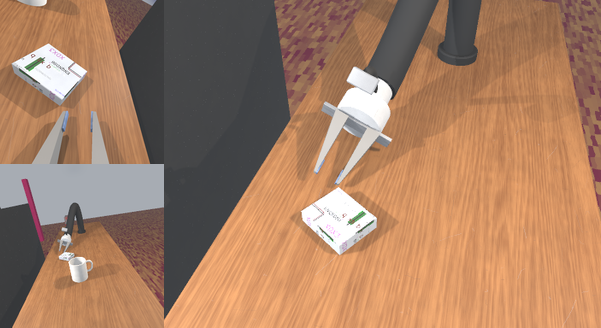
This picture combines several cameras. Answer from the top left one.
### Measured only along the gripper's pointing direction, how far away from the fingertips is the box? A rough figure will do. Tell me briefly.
Roughly 4 cm.

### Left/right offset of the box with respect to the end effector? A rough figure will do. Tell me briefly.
About 4 cm left, I think.

